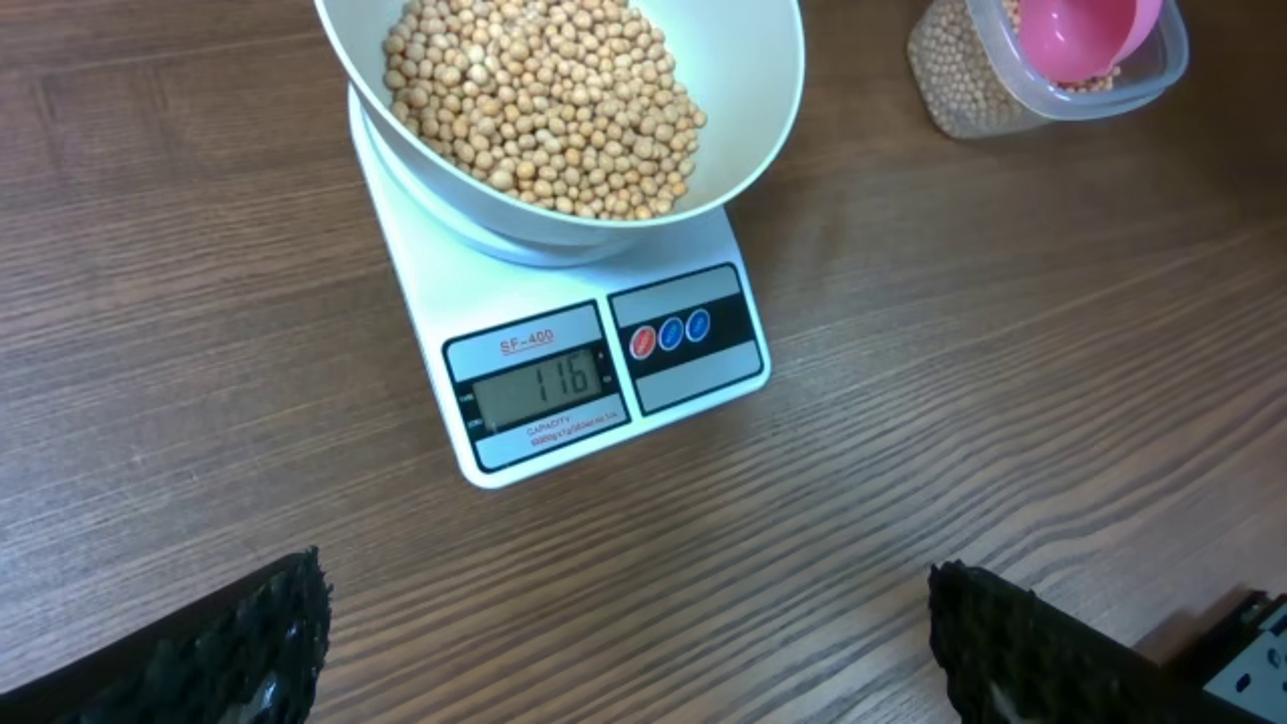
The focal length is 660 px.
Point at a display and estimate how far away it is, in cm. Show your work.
Location: (537, 389)
Edges: (479, 409), (596, 367)
Size in pixels = sqrt((596 - 479)^2 + (409 - 367)^2) = 124 px
Real size ≈ 5.2 cm
Distance from the camera = focal length * real size / size in pixels = 660 * 5.2 / 124 = 27.7 cm
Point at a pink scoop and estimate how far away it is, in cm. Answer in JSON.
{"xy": [1078, 33], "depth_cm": 34.3}
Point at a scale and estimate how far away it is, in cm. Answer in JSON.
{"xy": [592, 342], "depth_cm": 27.9}
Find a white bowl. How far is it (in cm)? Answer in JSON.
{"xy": [734, 39], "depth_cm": 26.5}
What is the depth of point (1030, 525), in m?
0.37
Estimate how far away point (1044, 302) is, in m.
0.41
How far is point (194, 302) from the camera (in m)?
0.25
